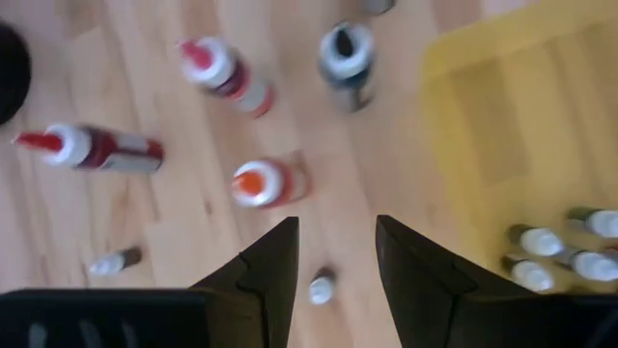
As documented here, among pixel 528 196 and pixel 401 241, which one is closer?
pixel 401 241

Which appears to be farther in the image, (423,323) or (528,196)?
(528,196)

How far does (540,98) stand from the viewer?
248 millimetres

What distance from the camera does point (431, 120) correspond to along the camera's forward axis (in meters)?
0.263

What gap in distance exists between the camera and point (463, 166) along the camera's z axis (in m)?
0.257

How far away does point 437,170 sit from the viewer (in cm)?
26.1

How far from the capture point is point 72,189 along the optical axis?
1.067 ft

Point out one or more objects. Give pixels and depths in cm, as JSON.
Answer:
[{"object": "orange-capped bottle", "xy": [266, 184], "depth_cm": 18.7}, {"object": "yellow bin", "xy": [502, 115], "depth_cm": 25.3}]

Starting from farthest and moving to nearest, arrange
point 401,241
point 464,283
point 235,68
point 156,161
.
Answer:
point 156,161, point 235,68, point 401,241, point 464,283

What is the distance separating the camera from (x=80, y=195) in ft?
1.060

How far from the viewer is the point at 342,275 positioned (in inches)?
10.79

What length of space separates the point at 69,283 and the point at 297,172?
0.904 ft

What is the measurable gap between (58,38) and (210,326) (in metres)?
0.430

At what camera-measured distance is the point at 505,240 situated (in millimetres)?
250

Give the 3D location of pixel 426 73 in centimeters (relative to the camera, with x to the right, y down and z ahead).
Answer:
(9.8, -8.7, 26.5)

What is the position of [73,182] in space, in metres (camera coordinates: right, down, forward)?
(-0.250, 0.006, 0.325)

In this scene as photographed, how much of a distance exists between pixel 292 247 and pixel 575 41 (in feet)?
0.966

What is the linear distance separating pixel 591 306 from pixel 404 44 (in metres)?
0.271
